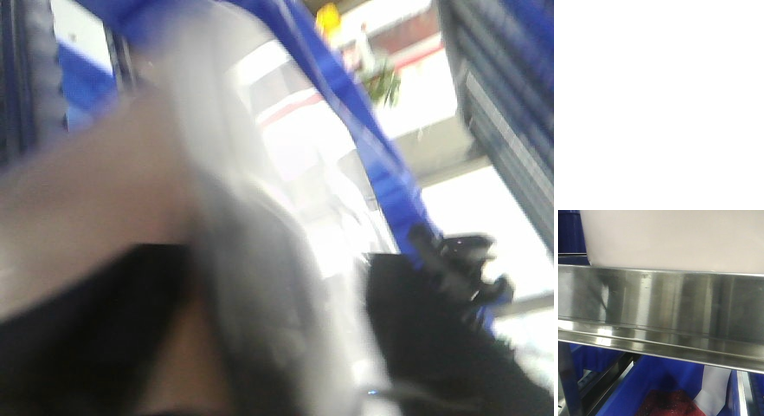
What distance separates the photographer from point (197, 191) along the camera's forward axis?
13.8 centimetres

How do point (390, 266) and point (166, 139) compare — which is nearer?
point (390, 266)

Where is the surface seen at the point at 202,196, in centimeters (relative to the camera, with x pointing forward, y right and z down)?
(13.6, -2.1, 0.3)

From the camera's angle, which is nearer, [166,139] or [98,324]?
[98,324]

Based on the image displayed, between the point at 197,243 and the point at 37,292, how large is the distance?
7.3 centimetres

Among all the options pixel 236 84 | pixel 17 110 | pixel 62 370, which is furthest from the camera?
pixel 17 110

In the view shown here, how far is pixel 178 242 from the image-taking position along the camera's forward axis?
0.404 feet

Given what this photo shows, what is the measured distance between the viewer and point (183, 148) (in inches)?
5.69

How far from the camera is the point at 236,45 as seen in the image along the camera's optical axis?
0.569ft

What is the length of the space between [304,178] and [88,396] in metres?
0.116

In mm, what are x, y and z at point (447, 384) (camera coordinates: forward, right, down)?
(69, 29, 31)

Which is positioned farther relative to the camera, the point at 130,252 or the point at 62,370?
the point at 130,252

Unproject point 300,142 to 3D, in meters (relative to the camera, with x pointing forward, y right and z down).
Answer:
(0.178, 0.014, -0.020)

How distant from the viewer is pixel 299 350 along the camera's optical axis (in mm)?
130

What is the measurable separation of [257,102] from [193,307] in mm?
79

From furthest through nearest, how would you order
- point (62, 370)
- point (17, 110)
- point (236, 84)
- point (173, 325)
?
point (17, 110) → point (236, 84) → point (173, 325) → point (62, 370)

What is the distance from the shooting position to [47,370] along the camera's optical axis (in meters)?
0.069

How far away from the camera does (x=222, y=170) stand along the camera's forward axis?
13.5 cm

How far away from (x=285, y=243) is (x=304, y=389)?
4.3cm

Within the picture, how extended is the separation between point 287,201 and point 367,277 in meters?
0.048

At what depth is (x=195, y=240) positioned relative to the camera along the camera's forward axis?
127 mm

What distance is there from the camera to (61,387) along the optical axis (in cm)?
7.2

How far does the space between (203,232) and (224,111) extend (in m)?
0.041
